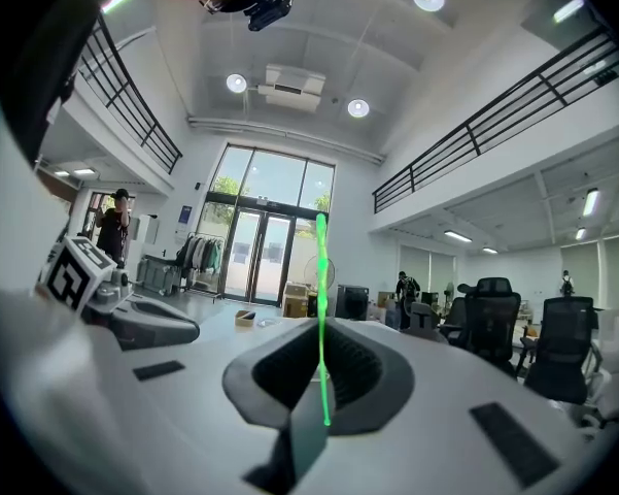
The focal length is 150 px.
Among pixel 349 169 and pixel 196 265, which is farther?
pixel 349 169

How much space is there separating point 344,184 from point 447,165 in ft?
9.976

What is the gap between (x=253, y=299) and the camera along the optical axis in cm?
407.9

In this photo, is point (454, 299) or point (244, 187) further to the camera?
point (244, 187)

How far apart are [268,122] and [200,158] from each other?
246.3 centimetres

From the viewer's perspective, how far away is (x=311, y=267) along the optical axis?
369.8 cm

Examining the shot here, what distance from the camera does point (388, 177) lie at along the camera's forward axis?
162.56 inches

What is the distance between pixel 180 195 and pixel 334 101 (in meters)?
5.352

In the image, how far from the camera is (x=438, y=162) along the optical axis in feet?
7.503

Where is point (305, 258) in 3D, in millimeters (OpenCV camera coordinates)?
(-119, 310, 4440)

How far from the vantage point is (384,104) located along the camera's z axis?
3.335 m

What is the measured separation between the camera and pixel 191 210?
373.2cm

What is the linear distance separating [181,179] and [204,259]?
2.634m

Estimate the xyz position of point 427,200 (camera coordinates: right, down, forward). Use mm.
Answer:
(2243, -881, 2412)

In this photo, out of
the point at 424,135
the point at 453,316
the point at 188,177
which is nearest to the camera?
the point at 453,316

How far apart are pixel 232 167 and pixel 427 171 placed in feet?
17.784

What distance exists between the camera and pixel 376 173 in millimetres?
4972

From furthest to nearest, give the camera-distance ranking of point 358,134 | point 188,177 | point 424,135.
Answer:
1. point 358,134
2. point 188,177
3. point 424,135

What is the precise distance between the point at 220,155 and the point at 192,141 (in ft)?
4.055

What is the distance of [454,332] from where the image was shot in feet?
2.866

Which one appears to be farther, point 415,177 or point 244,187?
point 244,187

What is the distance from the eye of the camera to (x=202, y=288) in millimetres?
3946

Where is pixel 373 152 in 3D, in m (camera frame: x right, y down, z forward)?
(2.245, -3.406, 4.721)
